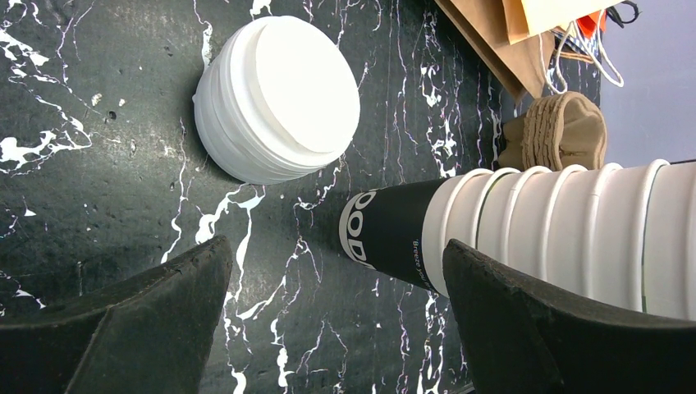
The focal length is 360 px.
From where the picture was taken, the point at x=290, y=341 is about 26.2 cm away.
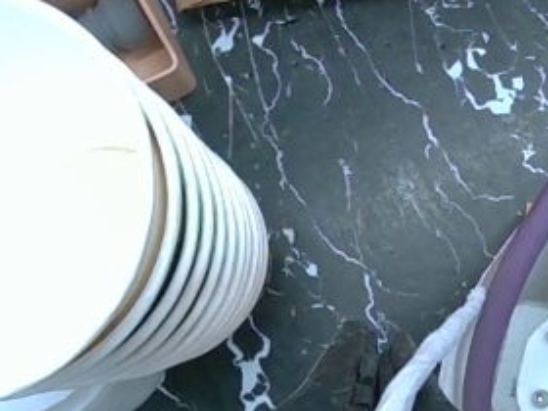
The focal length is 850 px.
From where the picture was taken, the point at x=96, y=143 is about 18.2 cm away.
